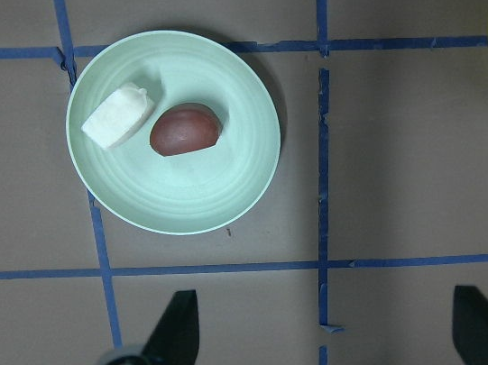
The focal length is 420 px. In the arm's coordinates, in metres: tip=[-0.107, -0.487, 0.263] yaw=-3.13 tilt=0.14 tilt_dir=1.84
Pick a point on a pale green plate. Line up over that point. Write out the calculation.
Pale green plate: at (194, 193)
Going straight down, the gripper lands at: (294, 140)
Gap right in the picture ≈ -0.105 m
Gap up in the picture ≈ -0.054 m
Picture right, in the arm's axes = (cos(yaw), sin(yaw)) = (cos(-3.13), sin(-3.13)) = (-1.000, -0.012)
Picture up, in the arm's axes = (-sin(yaw), cos(yaw)) = (0.012, -1.000)
Move = gap right · picture right + gap up · picture up = -0.105 · (-1.000, -0.012) + (-0.054) · (0.012, -1.000) = (0.104, 0.055) m
Goal = tip + move = (-0.107, -0.487) + (0.104, 0.055) = (-0.003, -0.432) m
Distance to move = √(0.104² + 0.055²) = 0.118 m
Lined up before moving (within 0.02 m)? 0.118 ≥ 0.02, so no
